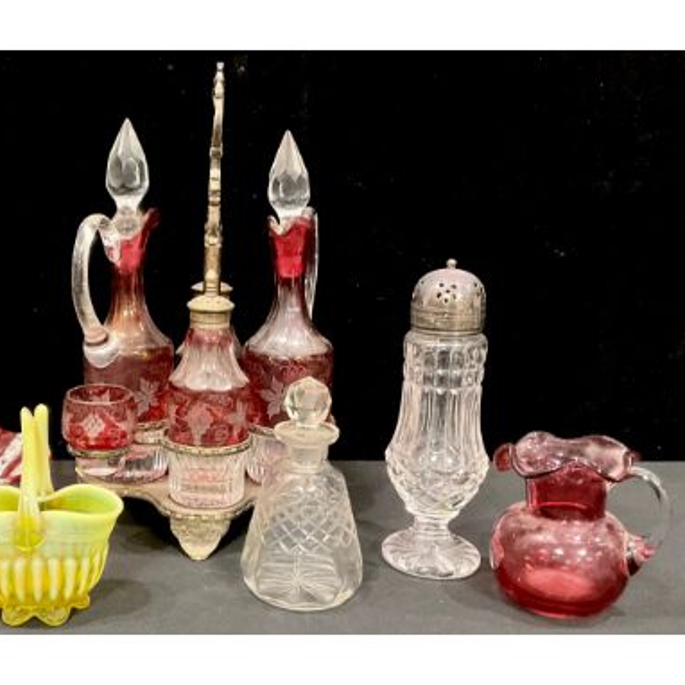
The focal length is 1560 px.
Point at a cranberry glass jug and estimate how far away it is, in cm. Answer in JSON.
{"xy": [130, 311], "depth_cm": 95.4}
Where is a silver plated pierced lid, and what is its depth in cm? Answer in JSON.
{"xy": [449, 302], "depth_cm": 86.5}
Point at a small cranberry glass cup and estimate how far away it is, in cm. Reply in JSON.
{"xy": [106, 434], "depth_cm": 90.2}
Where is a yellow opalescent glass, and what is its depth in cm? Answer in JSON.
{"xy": [36, 537], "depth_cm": 80.7}
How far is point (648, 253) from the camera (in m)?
1.072
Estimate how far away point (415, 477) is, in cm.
89.6
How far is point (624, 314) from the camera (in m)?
1.089
